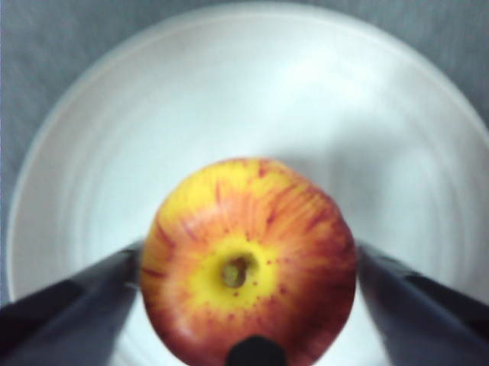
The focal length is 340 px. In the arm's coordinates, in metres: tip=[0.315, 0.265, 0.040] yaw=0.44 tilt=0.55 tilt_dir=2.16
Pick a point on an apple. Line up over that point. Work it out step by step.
Apple: at (248, 301)
Spot straight below the gripper: (250, 248)
Gap right in the image ≈ 0.003 m
Gap up in the image ≈ -0.013 m
Image right, in the arm's axes = (cos(yaw), sin(yaw)) = (cos(0.44), sin(0.44)) = (0.905, 0.426)
Image up, in the arm's axes = (-sin(yaw), cos(yaw)) = (-0.426, 0.905)
Move = gap right · image right + gap up · image up = 0.003 · (0.905, 0.426) + (-0.013) · (-0.426, 0.905) = (0.008, -0.010) m
New position = tip + move = (0.315, 0.265) + (0.008, -0.010) = (0.323, 0.255) m
Distance to move = √(0.008² + (-0.010)²) = 0.013 m
Lined up before the move (within 0.02 m)? 0.013 < 0.02, so yes
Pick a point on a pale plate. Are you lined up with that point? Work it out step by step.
Pale plate: at (382, 137)
Spot straight below the gripper: (250, 248)
Gap right in the image ≈ 0.059 m
Gap up in the image ≈ 0.052 m
Image right, in the arm's axes = (cos(yaw), sin(yaw)) = (cos(0.44), sin(0.44)) = (0.905, 0.426)
Image up, in the arm's axes = (-sin(yaw), cos(yaw)) = (-0.426, 0.905)
Move = gap right · image right + gap up · image up = 0.059 · (0.905, 0.426) + 0.052 · (-0.426, 0.905) = (0.031, 0.072) m
New position = tip + move = (0.315, 0.265) + (0.031, 0.072) = (0.346, 0.337) m
Distance to move = √(0.031² + 0.072²) = 0.078 m
Lined up (within 0.02 m)? 0.078 ≥ 0.02, so no
